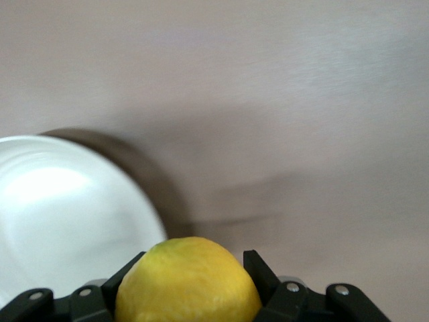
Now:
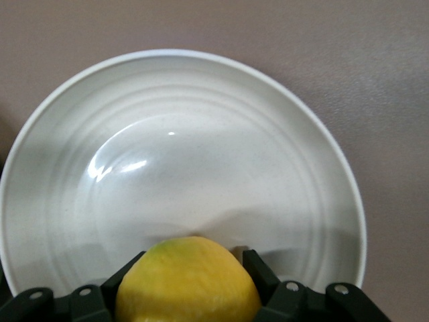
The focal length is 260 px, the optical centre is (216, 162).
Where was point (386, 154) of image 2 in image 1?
[181, 189]
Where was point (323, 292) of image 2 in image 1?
on the gripper
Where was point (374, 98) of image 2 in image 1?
[167, 151]
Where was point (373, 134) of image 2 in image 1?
[170, 175]
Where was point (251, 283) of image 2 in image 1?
on the gripper
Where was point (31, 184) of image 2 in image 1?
out of view
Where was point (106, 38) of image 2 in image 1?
out of view
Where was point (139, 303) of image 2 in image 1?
on the gripper
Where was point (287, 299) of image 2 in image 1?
on the gripper
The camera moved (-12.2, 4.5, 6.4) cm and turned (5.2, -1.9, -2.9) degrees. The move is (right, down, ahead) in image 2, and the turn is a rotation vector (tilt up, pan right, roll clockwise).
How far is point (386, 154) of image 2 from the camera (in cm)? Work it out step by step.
In image 1: (181, 189)
Lens distortion: small
With the camera's turn undone = (181, 189) rotated by (-5.2, 1.9, 2.9) degrees = (187, 211)
Shift in x = 187 - 386 = -199 px
Pixels from centre = 187 - 216 = -29 px
Depth = (focal length · move right - pixels from centre · move ahead) / shift = (260 · (-12.2) - (-29) · 6.4) / (-199) = (-3172 - (-185.6)) / (-199) = -2986.4 / (-199) = 15.0 cm
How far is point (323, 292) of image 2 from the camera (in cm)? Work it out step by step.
In image 1: it moves with the camera, so can't triangulate
Depth by eye ≈ 10.3 cm
